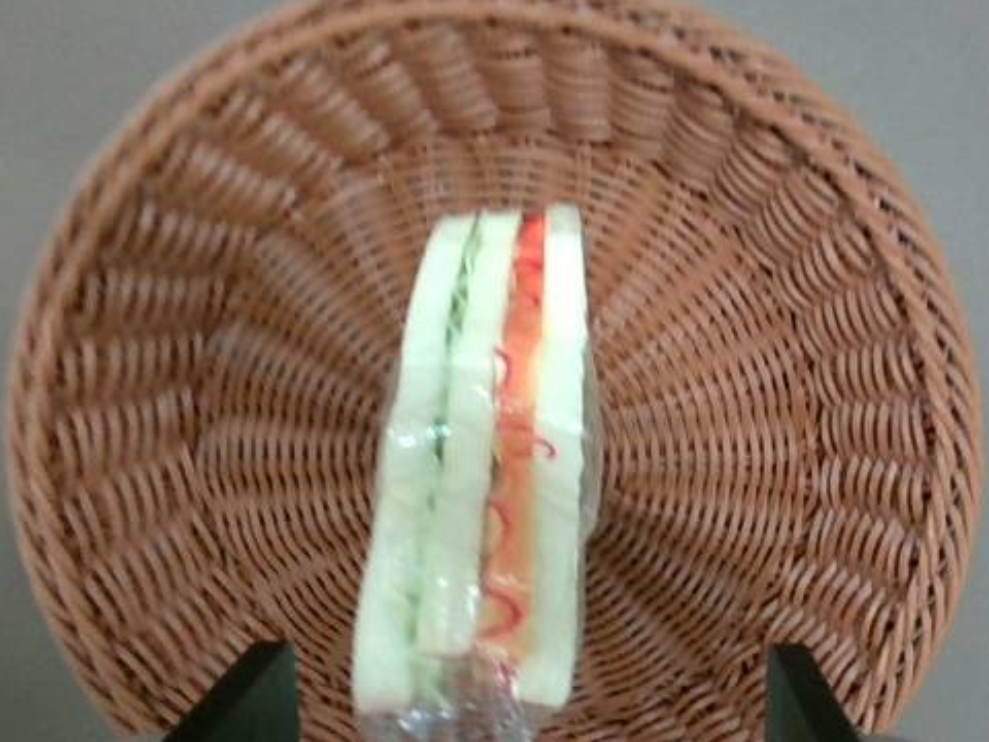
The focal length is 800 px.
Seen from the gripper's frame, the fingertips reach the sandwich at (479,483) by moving 0.02 m left, 0.03 m up and 0.03 m forward.
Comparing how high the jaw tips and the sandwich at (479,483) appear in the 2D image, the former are lower.
